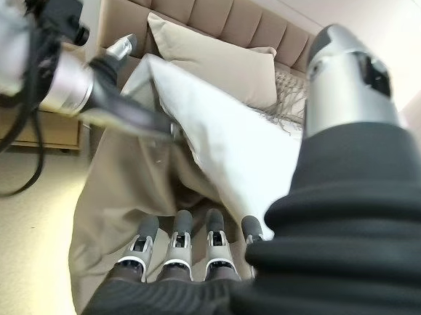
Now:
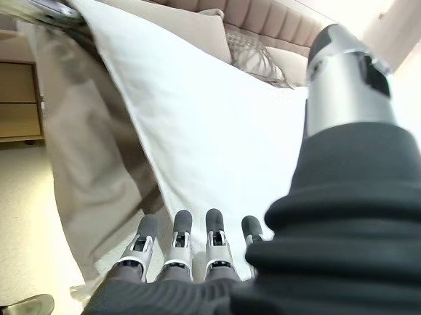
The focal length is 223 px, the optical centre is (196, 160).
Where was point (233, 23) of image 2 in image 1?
[284, 62]
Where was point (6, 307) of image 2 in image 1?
out of view
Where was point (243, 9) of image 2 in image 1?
[298, 50]
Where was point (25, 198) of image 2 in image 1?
[46, 208]
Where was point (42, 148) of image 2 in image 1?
[75, 158]
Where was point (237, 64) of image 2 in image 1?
[282, 106]
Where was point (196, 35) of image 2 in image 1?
[245, 72]
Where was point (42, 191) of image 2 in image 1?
[63, 203]
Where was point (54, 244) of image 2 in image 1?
[60, 266]
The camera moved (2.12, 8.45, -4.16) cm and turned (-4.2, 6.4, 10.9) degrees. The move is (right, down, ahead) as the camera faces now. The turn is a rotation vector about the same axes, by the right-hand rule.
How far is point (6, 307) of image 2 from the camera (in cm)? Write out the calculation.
In image 1: out of view, so can't triangulate
Depth ≈ 51.9 cm
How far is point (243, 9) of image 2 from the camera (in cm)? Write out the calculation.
In image 1: (298, 50)
Lens distortion: small
With the camera's turn undone = (298, 50) rotated by (4.2, -6.4, -10.9) degrees = (249, 18)
Parallax in y = 18 - 9 = 9 px, too small to triangulate
Depth ≈ 141.3 cm
